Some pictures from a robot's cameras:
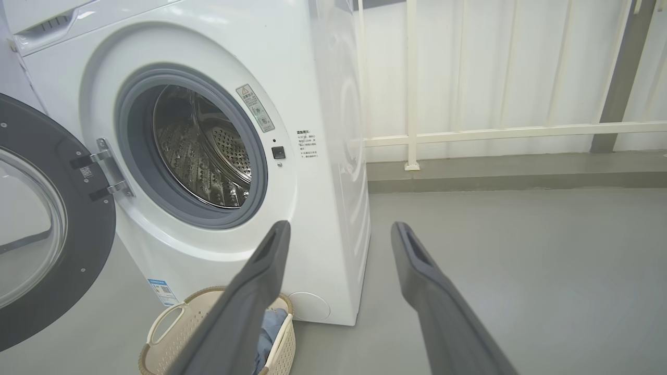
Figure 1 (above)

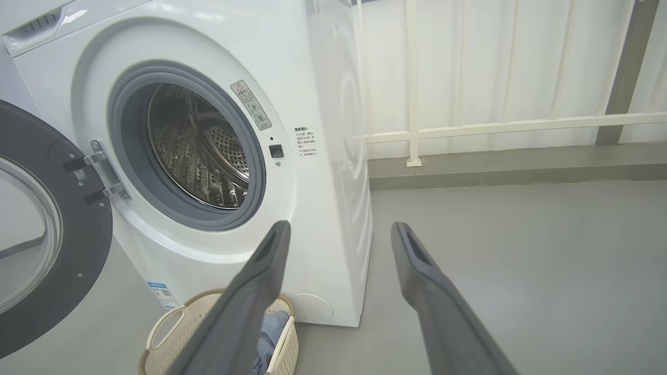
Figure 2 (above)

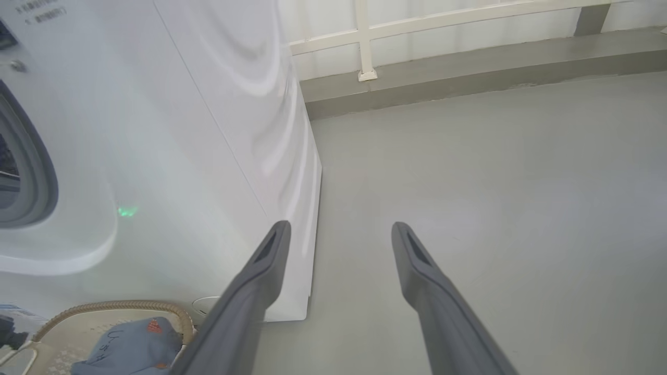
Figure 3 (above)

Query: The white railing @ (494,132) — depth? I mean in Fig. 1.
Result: about 42.5 inches
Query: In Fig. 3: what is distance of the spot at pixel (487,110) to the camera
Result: about 29.8 inches
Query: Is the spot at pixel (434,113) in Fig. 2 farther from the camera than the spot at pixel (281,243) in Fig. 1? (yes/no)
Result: yes
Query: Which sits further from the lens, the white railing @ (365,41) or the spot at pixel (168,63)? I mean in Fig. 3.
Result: the white railing @ (365,41)
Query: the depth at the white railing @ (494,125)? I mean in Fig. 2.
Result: about 41.5 inches
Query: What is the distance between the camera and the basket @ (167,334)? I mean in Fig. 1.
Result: about 21.4 inches
